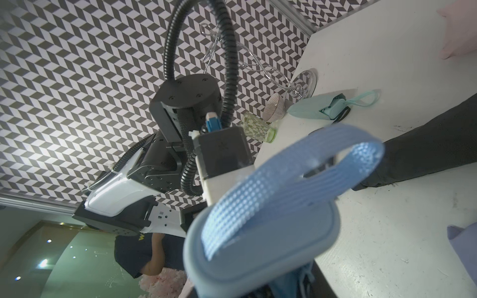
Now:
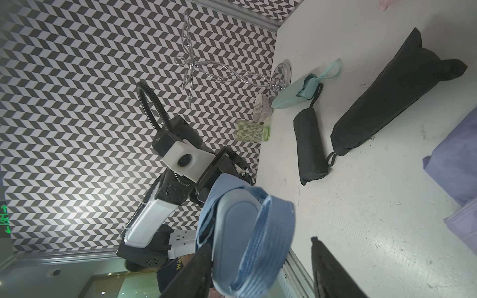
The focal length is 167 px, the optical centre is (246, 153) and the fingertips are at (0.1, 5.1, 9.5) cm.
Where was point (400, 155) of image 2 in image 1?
[422, 213]
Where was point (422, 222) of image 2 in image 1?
[429, 290]
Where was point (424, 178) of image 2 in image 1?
[444, 247]
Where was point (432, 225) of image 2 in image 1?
[438, 297]
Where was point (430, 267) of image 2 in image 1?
out of view
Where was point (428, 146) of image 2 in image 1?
[457, 216]
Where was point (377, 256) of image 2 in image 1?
out of view
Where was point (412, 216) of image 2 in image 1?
[419, 280]
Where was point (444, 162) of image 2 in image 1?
[476, 242]
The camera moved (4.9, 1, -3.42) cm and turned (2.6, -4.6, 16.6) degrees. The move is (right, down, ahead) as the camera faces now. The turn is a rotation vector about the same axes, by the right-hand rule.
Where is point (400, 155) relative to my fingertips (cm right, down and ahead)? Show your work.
In image 1: (422, 213)
Lens distortion: small
Corrected for the turn = (422, 213) rotated by (-2.6, 4.6, -16.6) degrees = (468, 167)
Parallax in x = 468 − 400 = 68 px
Pixels from centre = 468 − 246 = 222 px
Depth = (focal length × move right − pixels from centre × move ahead) / parallax = (167 × 4.9 − 222 × (-3.42)) / 68 = (818.3 − (-759.24)) / 68 = 1577.54 / 68 = 23.2 cm
Right of the camera = (x − centre x) × depth / focal length = (400 − 246) × 23.2 / 167 = 21.4 cm
Down from the camera = (y − centre y) × depth / focal length = (155 − 153) × 23.2 / 167 = 0.3 cm
From the fingertips = (right, down, depth) − fingertips = (21.4, 0.3, 23.2) − (0.1, 5.1, 9.5) = (21.3, -4.8, 13.7) cm
Between the fingers? no
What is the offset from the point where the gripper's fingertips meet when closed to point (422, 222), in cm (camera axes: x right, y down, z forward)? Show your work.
In image 1: (429, 290)
Lens distortion: small
Corrected for the turn = (429, 290) rotated by (-2.6, 4.6, -16.6) degrees = (508, 250)
Parallax in x = 508 − 422 = 86 px
Pixels from centre = 508 − 246 = 262 px
Depth = (focal length × move right − pixels from centre × move ahead) / parallax = (167 × 4.9 − 262 × (-3.42)) / 86 = (818.3 − (-896.04)) / 86 = 1714.34 / 86 = 19.9 cm
Right of the camera ≈ 21.0 cm
Down from the camera ≈ 7.7 cm
From the fingertips = (right, down, depth) − fingertips = (21.0, 7.7, 19.9) − (0.1, 5.1, 9.5) = (20.9, 2.6, 10.4) cm
Between the fingers? no
